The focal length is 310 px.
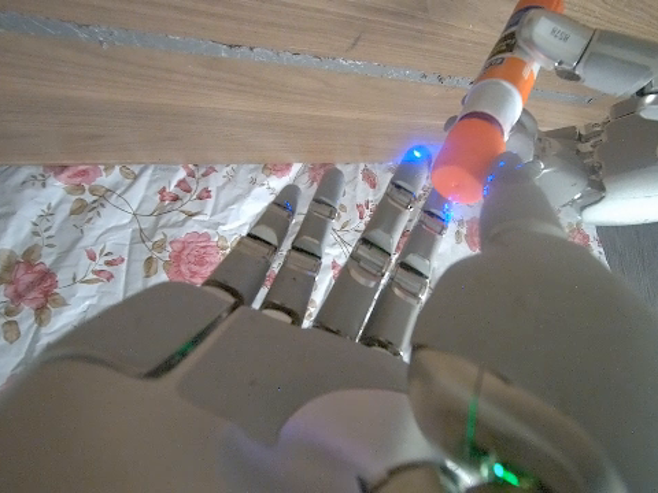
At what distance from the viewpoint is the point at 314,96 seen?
37.5cm

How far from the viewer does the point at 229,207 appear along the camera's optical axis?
52.2cm

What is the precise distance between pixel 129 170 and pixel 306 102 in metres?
0.288

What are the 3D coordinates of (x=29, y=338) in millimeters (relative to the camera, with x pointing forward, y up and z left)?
(417, -109, 378)

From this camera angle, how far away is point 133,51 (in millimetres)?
274

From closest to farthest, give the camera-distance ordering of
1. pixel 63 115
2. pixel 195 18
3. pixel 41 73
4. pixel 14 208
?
pixel 195 18
pixel 41 73
pixel 63 115
pixel 14 208

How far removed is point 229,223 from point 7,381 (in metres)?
0.319

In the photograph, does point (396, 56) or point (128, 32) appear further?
point (396, 56)

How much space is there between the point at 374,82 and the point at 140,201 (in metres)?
0.373

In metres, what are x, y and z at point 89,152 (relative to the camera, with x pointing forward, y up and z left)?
(0.424, 0.111, 0.305)

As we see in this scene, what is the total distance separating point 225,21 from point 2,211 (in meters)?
0.392

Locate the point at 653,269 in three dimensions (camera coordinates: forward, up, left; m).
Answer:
(1.309, -0.096, -1.502)

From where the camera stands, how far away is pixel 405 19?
280mm

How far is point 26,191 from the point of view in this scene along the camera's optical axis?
1.430 feet

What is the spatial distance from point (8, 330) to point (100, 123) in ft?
0.888

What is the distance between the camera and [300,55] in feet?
1.001

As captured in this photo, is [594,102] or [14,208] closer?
[14,208]

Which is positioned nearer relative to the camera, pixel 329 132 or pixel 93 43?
pixel 93 43

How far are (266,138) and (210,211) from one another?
0.144m

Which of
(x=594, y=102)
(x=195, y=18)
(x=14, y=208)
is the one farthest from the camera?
(x=594, y=102)

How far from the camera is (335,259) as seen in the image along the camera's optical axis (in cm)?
55.9

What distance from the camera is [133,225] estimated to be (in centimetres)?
47.5

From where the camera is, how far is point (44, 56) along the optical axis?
0.267 meters
